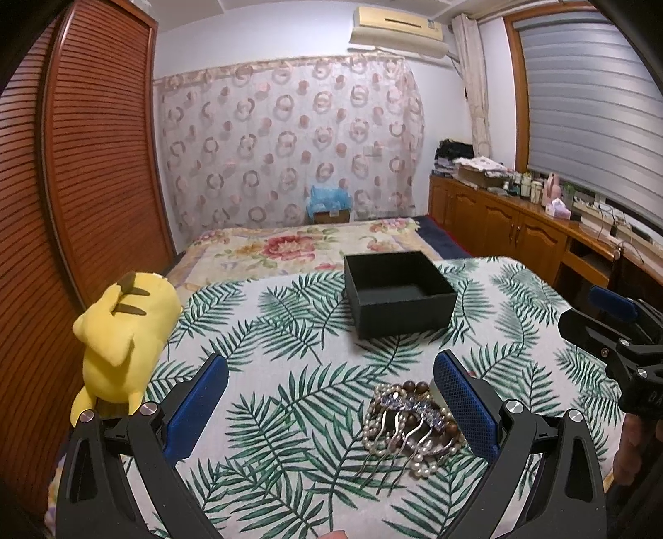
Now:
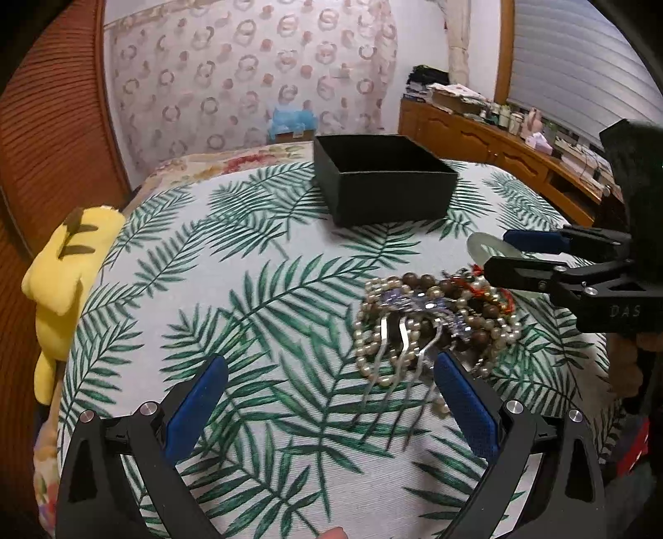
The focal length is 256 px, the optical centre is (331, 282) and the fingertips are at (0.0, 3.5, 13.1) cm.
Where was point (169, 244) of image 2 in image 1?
[227, 338]
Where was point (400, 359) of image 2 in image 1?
[392, 440]
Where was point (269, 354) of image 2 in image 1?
[304, 431]
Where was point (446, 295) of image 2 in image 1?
[432, 398]
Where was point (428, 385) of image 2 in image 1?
[408, 457]
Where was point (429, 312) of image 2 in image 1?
[415, 410]
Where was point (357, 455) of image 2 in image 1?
[355, 497]
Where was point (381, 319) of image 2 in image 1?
[382, 414]
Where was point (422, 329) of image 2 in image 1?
[408, 422]
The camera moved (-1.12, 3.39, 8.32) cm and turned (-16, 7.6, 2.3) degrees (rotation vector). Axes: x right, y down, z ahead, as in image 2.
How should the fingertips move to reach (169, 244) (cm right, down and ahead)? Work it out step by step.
Same point in image 1: (227, 338)
Lens distortion: too large to triangulate
Estimated depth: about 22.6 cm
Right of the camera: about -16.9 cm
Down from the camera: about -4.0 cm
Offset = (right, down, depth) - fingertips = (-16.9, -4.0, 22.6) - (0.0, 3.5, 13.1) = (-16.9, -7.5, 9.5) cm
Would the fingertips close on that exact spot? no
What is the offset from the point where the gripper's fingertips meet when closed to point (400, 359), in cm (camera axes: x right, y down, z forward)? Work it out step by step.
Same point in image 1: (392, 440)
Lens distortion: too large to triangulate
Estimated depth: about 13.9 cm
Right of the camera: about 4.0 cm
Down from the camera: about 4.5 cm
Offset = (right, down, depth) - fingertips = (4.0, 4.5, 13.9) - (0.0, 3.5, 13.1) = (4.0, 1.0, 0.8) cm
Would the fingertips close on that exact spot? maybe
